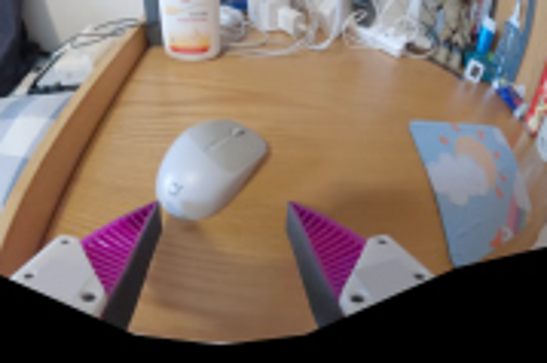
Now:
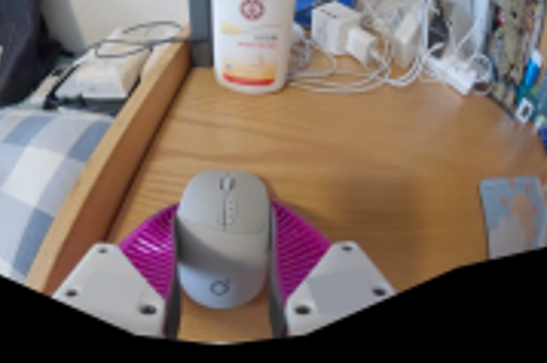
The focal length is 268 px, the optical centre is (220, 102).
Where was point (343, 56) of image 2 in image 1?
[276, 31]
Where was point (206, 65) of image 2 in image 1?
[159, 43]
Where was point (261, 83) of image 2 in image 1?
[199, 51]
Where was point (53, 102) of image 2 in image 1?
[35, 91]
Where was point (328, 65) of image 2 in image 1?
[260, 37]
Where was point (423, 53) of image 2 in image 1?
[346, 22]
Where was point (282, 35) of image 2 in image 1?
[211, 11]
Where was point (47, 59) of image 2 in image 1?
[28, 58]
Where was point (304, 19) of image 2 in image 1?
[242, 5]
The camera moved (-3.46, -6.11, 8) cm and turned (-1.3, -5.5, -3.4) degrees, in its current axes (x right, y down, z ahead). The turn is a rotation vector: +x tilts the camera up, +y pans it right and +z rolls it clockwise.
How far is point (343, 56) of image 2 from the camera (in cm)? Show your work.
Same point in image 1: (276, 31)
Lens distortion: too large to triangulate
Depth by eye ~ 37.4 cm
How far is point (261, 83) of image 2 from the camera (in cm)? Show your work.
Same point in image 1: (199, 51)
Lens distortion: small
Corrected for the turn = (199, 51) rotated by (1.3, 5.5, 3.4) degrees = (228, 44)
Disparity in y = 44 - 83 = -39 px
Pixels from centre = 44 - 102 = -58 px
Depth = (focal length * move down - pixels from centre * move ahead) / disparity = (268 * (-6.11) - (-58) * 8) / (-39) = (-1637.48 - (-464)) / (-39) = -1173.48 / (-39) = 30.1 cm
